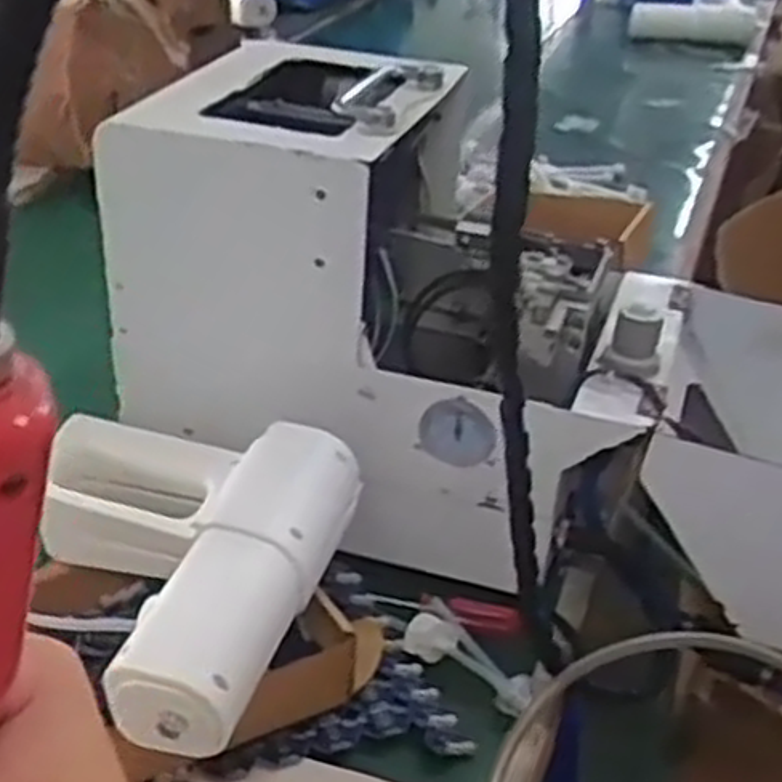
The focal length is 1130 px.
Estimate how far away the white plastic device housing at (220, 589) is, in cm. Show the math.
Edge pixels: (200, 443), (200, 760)
Real span: about 16.8 cm
Span in pixels = 760 - 443 = 317 px
Depth = focal length * real span / span in pixels = 1130 * 16.8 / 317 = 59.9 cm
